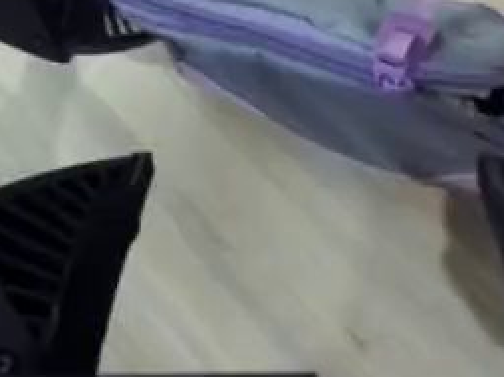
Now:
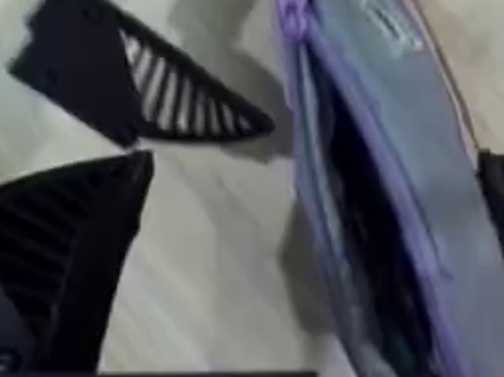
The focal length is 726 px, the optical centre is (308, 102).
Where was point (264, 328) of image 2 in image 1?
[226, 309]
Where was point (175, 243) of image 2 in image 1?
[154, 247]
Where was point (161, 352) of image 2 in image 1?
[158, 346]
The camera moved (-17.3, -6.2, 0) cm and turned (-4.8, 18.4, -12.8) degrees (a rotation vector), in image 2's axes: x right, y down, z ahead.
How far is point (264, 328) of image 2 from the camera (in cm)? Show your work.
Match in image 1: (226, 309)
Lens distortion: small
Without the rotation = (226, 309) rotated by (4.8, -18.4, 12.8) degrees = (-65, 210)
Parallax in x = -65 - 264 = -329 px
Pixels from centre = -65 - 308 = -373 px
Depth = (focal length * move right - pixels from centre * move ahead) / parallax = (726 * (-17.3) - (-373) * 0) / (-329) = (-12559.8 - 0) / (-329) = -12559.8 / (-329) = 38.2 cm
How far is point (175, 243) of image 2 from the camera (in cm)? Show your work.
Match in image 1: (154, 247)
Lens distortion: small
Without the rotation = (154, 247) rotated by (4.8, -18.4, 12.8) degrees = (-139, 130)
Parallax in x = -139 - 175 = -314 px
Pixels from centre = -139 - 308 = -447 px
Depth = (focal length * move right - pixels from centre * move ahead) / parallax = (726 * (-17.3) - (-447) * 0) / (-314) = (-12559.8 - 0) / (-314) = -12559.8 / (-314) = 40.0 cm
